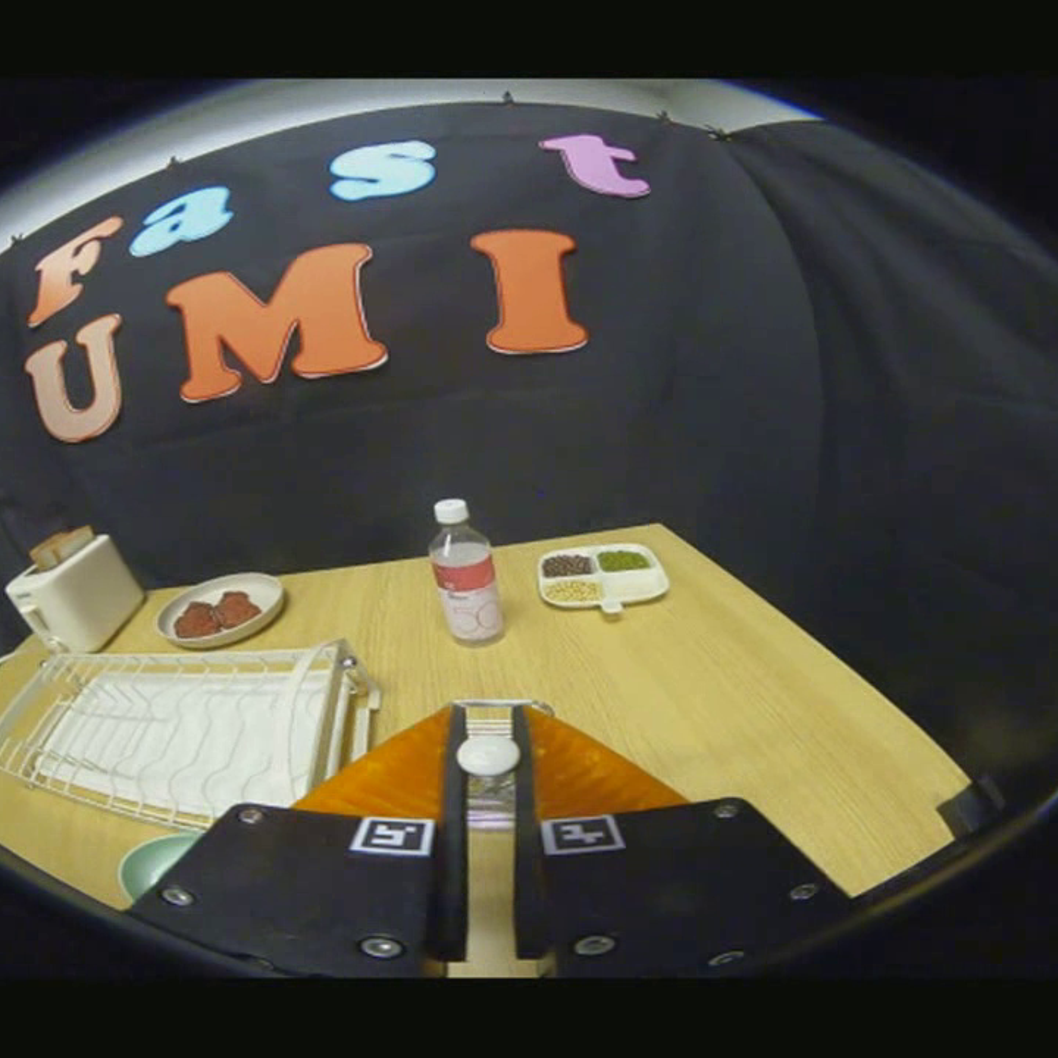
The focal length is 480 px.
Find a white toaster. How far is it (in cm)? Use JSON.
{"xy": [80, 597], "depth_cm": 50.2}
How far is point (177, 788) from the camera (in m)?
0.314
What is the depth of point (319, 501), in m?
0.771
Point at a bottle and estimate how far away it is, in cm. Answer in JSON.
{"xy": [457, 548], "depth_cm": 45.5}
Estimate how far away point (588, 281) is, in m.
0.639
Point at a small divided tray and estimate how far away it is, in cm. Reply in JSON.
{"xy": [569, 589], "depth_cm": 57.9}
